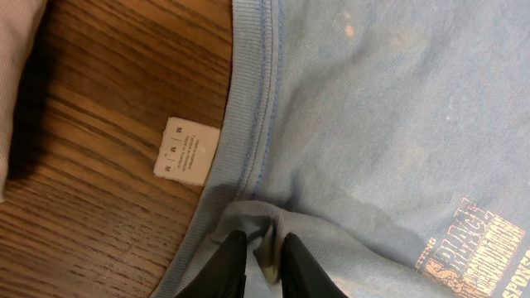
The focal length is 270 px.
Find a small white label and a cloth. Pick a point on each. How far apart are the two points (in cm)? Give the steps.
Small white label: pixel (190, 139), depth ≈ 11.8 cm
Cloth: pixel (21, 29), depth ≈ 8.4 cm
Gap in the image plane ≈ 5.5 cm
Depth gap = 11.8 - 8.4 = 3.4 cm
Distance = √(gap in the image plane² + depth gap²) = √(5.5² + 3.4²) = 6.5 cm
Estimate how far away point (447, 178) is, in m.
0.139
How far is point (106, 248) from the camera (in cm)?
11.8
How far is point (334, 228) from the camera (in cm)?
13.1
